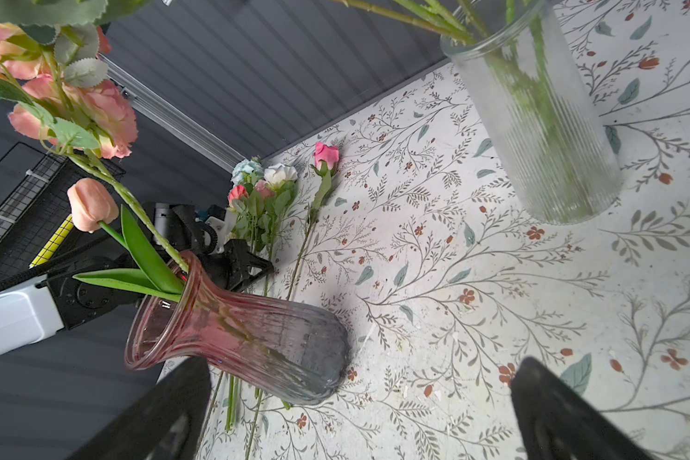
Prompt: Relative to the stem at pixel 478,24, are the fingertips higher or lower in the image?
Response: lower

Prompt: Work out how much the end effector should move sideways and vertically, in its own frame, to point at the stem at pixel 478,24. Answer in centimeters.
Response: 8 centimeters to the right, then 9 centimeters up

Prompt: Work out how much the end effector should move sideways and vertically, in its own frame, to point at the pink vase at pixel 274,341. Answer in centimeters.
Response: 9 centimeters to the left, then 18 centimeters down

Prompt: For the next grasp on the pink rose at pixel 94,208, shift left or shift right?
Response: left

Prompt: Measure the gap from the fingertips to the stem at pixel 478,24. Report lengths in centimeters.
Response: 22 centimeters

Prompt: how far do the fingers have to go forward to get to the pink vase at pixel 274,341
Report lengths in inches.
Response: 6 inches

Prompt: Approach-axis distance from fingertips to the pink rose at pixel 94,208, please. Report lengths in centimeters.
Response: 19 centimeters

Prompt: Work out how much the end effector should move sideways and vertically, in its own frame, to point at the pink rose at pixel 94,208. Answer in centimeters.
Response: 23 centimeters to the left, then 5 centimeters down

